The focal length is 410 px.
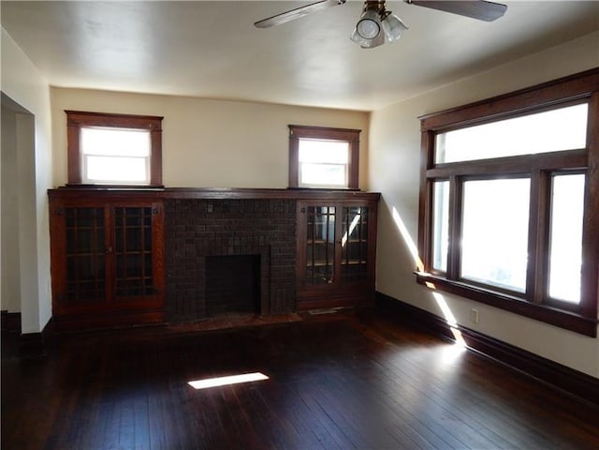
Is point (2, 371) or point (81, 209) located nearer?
point (2, 371)

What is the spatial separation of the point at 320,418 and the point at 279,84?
3163 mm

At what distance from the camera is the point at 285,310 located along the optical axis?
5.19 m

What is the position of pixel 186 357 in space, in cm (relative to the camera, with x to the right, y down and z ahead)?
(-103, 121, 377)

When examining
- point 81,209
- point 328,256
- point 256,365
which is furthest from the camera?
point 328,256

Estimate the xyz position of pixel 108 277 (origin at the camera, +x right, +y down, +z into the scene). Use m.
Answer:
(-2.09, 0.58, 4.51)

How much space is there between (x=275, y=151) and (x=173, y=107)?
132 cm

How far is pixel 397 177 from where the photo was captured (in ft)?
16.7

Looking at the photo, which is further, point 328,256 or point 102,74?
point 328,256

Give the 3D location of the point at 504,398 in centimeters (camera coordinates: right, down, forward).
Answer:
(150, 127, 302)

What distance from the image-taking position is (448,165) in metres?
4.22

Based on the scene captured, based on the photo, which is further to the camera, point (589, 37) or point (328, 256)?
point (328, 256)

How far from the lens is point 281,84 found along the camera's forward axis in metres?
4.29

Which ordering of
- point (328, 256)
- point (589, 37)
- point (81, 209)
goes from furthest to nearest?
point (328, 256), point (81, 209), point (589, 37)

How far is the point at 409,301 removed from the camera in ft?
16.1

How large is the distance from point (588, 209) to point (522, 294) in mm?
903

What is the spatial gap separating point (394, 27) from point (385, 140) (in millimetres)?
3295

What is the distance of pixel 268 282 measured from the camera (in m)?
5.12

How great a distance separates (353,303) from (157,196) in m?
2.82

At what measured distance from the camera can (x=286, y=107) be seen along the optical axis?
5281 millimetres

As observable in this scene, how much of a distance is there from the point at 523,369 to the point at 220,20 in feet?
11.8

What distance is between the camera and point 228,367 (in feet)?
11.7

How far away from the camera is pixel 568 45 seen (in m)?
3.08
